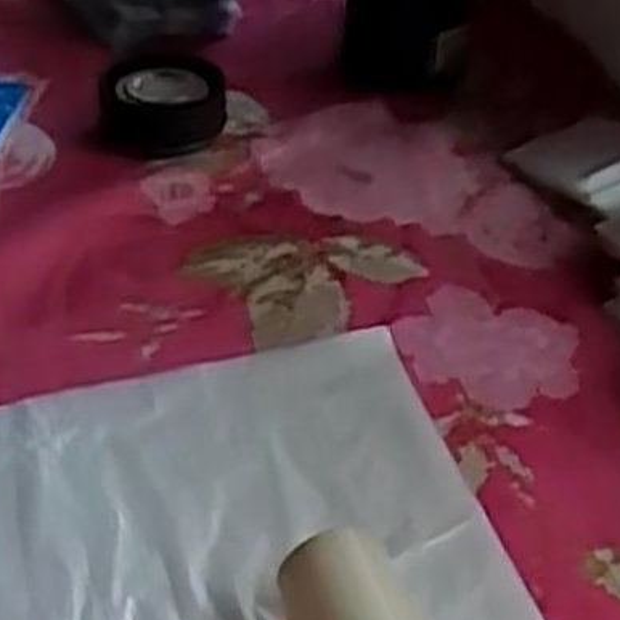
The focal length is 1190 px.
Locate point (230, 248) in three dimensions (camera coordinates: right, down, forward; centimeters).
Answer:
(-3.8, -3.0, 57.6)

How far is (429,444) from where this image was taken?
0.49 meters

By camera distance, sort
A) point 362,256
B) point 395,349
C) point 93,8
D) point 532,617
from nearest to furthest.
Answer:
point 532,617, point 395,349, point 362,256, point 93,8

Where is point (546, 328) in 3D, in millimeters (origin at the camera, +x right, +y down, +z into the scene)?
(109, 8, 540)

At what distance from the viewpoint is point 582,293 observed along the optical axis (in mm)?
562

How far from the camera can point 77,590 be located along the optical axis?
42.5 cm

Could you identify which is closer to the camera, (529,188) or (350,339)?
(350,339)

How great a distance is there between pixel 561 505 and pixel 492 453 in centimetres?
3.7

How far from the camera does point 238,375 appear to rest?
0.51m

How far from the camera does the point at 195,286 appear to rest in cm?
55.4

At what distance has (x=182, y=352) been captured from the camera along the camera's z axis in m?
0.53

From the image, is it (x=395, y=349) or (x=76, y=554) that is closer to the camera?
(x=76, y=554)

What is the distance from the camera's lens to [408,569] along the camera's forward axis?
42.9 cm

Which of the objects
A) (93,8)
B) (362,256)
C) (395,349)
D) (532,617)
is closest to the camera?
(532,617)

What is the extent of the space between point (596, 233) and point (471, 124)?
0.12 meters

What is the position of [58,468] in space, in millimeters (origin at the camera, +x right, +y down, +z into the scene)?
(-97, 61, 465)

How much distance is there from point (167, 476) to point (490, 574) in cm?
13.1

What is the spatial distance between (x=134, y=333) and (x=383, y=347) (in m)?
0.11

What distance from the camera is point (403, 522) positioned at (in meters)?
0.46

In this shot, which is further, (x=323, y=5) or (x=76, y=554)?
(x=323, y=5)

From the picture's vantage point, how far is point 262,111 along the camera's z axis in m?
0.67

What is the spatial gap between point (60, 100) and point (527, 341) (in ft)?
0.99

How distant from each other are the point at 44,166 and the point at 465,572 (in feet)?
1.07
